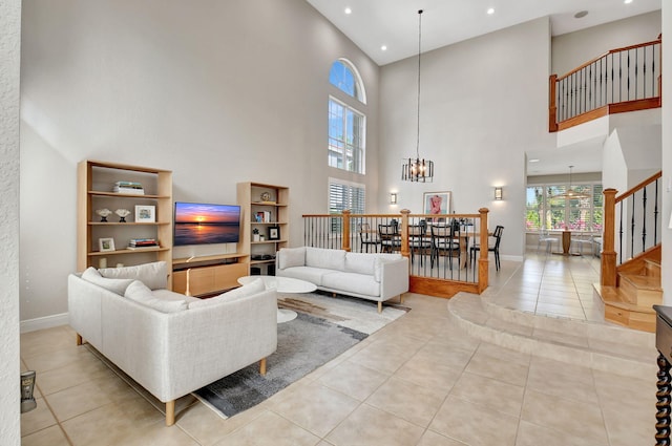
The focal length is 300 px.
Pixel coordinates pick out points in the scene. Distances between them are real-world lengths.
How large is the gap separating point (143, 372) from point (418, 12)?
8.53m

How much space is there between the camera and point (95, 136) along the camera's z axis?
3.94m

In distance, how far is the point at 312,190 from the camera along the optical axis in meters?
7.41

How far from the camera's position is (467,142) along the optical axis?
27.0ft

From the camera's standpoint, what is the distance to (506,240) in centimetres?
765

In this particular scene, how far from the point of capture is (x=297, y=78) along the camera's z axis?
22.8 ft

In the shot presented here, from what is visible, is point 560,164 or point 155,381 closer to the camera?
point 155,381

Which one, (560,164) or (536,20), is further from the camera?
(560,164)

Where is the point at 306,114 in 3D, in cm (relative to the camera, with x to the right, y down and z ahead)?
(-71, -256, 719)

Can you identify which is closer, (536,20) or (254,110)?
(254,110)

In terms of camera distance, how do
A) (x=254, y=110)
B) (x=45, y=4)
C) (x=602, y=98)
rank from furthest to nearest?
(x=602, y=98) > (x=254, y=110) > (x=45, y=4)

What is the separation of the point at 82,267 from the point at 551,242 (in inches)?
474

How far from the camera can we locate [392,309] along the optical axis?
440 cm

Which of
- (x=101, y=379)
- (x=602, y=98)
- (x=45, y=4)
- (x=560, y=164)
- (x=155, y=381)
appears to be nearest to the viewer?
(x=155, y=381)

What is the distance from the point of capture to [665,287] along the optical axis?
2916mm

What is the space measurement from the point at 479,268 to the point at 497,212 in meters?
3.70

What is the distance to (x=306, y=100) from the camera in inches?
283

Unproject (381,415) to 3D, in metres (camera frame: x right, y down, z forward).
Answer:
(0.31, 1.31, 2.07)

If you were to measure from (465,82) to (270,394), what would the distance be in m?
8.85

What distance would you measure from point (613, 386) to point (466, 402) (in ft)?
4.35

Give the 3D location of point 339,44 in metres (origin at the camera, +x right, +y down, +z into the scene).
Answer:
(0.10, -4.78, 8.12)

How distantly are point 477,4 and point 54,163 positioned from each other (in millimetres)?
8527

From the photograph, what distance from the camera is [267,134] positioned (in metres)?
6.29
